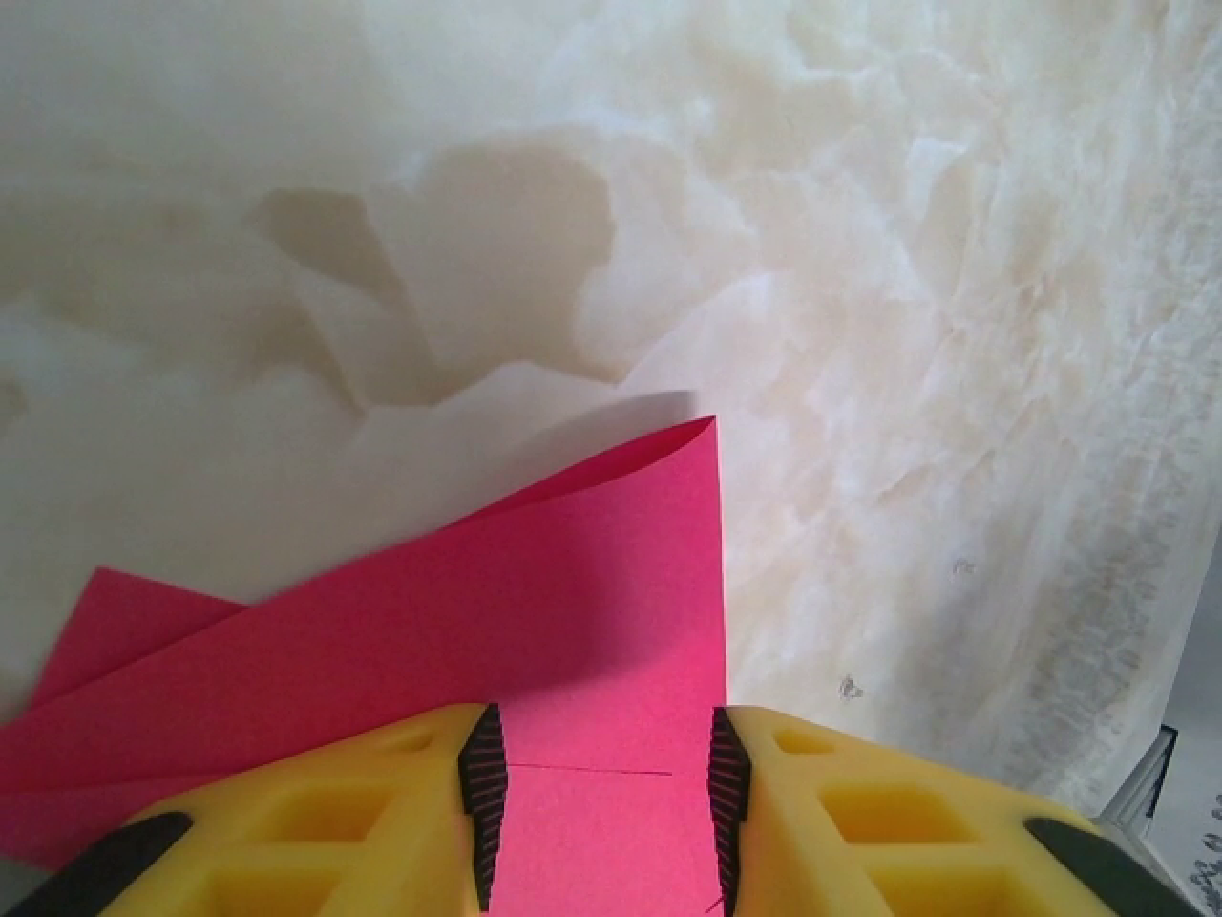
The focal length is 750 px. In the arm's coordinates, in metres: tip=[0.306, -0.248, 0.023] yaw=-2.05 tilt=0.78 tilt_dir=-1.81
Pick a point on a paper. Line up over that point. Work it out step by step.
Paper: at (566, 602)
Spot straight below the gripper: (564, 712)
Error right in the picture ≈ 0.000 m
Error up in the picture ≈ 0.017 m
Picture right, in the arm's axes = (cos(yaw), sin(yaw)) = (cos(-2.05), sin(-2.05)) = (-0.461, -0.887)
Picture up, in the arm's axes = (-sin(yaw), cos(yaw)) = (0.887, -0.461)
Move = error right × picture right + error up × picture up = 0.000 × (-0.461, -0.887) + 0.017 × (0.887, -0.461) = (0.015, -0.008) m
Goal = tip + move = (0.306, -0.248) + (0.015, -0.008) = (0.321, -0.256) m
Distance to move = √(0.015² + (-0.008)²) = 0.017 m
Lined up before the move (within 0.02 m)? 0.017 < 0.02, so yes
